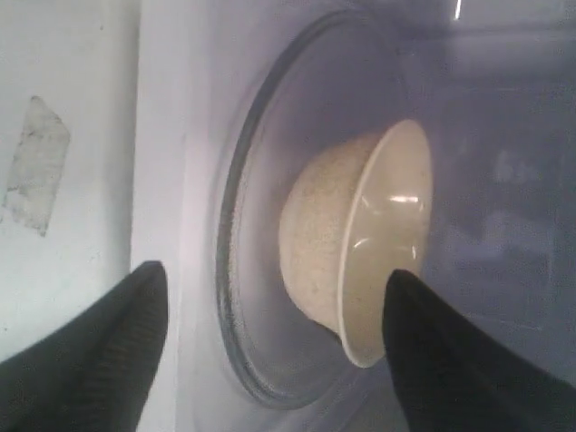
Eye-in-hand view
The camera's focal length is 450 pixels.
Give the 3D distance separating the small cream-yellow ceramic bowl at x=361, y=244 and the spot at x=128, y=198. I need it in inches. A rough figure will do. Just the number.
5

how far the spot at x=93, y=204 from the spot at x=438, y=382
I need it in inches. A rough figure will do. Just the number.
6

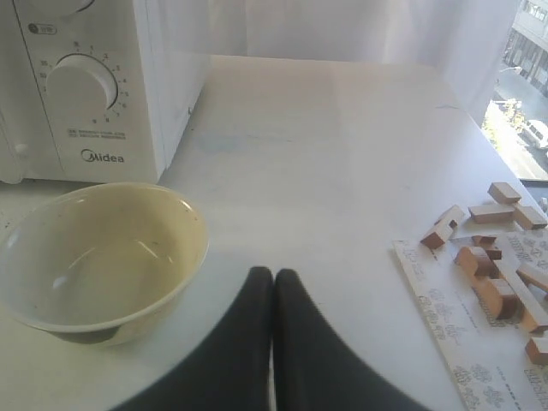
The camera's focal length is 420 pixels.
Give the 3D distance separating the patterned white card at x=437, y=309 and the spot at x=378, y=167. I need it in inches. A rough figure will do. Just the number.
8

how far the spot at x=118, y=104 from the spot at x=189, y=264
I need it in inches. A rough figure will do. Just the number.
6

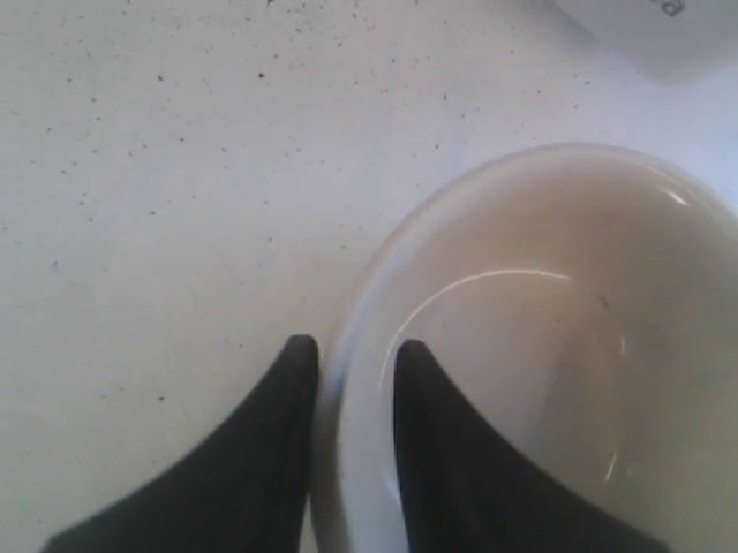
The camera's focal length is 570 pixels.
Give the 3D distance separating the spot at x=328, y=391 and the table at x=151, y=173. I need it in inches. A rough figure will do. Just the number.
3

how far the spot at x=496, y=252 from the spot at x=143, y=282
I need it in inches. A rough figure will do. Just the number.
4

